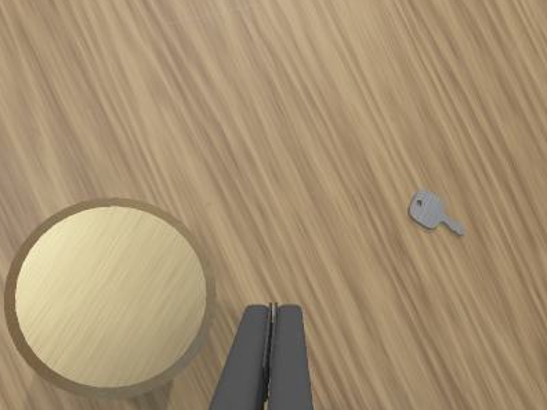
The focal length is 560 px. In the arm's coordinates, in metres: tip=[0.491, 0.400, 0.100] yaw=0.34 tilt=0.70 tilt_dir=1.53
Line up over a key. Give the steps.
Key: pixel (431, 211)
Spot straight below the gripper: (203, 331)
Gap right in the image ≈ 0.141 m
Gap up in the image ≈ 0.074 m
Image right, in the arm's axes = (cos(yaw), sin(yaw)) = (cos(0.34), sin(0.34)) = (0.943, 0.333)
Image up, in the arm's axes = (-sin(yaw), cos(yaw)) = (-0.333, 0.943)
Move = gap right × image right + gap up × image up = 0.141 × (0.943, 0.333) + 0.074 × (-0.333, 0.943) = (0.108, 0.117) m
Goal = tip + move = (0.491, 0.400) + (0.108, 0.117) = (0.599, 0.517) m
Length of the move = √(0.108² + 0.117²) = 0.159 m
Lined up before moving (within 0.02 m)? 0.159 ≥ 0.02, so no
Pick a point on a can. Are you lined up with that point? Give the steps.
Can: pixel (109, 298)
Spot straight below the gripper: (203, 331)
Gap right in the image ≈ -0.044 m
Gap up in the image ≈ 0.007 m
Image right, in the arm's axes = (cos(yaw), sin(yaw)) = (cos(0.34), sin(0.34)) = (0.943, 0.333)
Image up, in the arm's axes = (-sin(yaw), cos(yaw)) = (-0.333, 0.943)
Move = gap right × image right + gap up × image up = -0.044 × (0.943, 0.333) + 0.007 × (-0.333, 0.943) = (-0.044, -0.008) m
Goal = tip + move = (0.491, 0.400) + (-0.044, -0.008) = (0.447, 0.392) m
Length of the move = √((-0.044)² + (-0.008)²) = 0.045 m
Lined up (within 0.02 m)? 0.045 ≥ 0.02, so no
